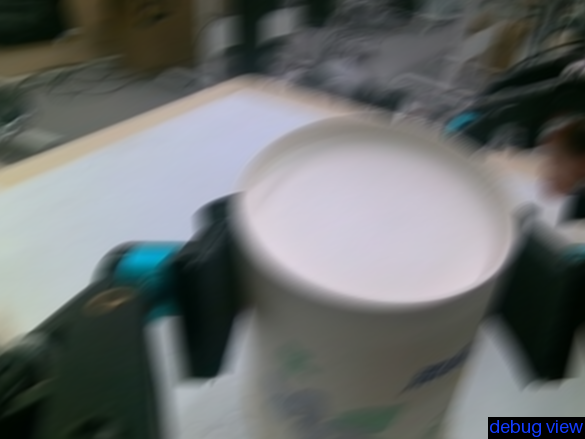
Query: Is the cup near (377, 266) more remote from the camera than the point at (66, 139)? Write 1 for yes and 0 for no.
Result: 0
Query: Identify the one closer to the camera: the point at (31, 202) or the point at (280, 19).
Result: The point at (31, 202)
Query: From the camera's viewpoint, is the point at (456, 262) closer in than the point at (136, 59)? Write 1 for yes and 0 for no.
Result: 1
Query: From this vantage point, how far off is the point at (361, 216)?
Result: 87 mm
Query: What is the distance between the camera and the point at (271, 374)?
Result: 92 mm
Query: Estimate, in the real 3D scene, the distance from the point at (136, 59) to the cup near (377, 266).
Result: 2646 mm
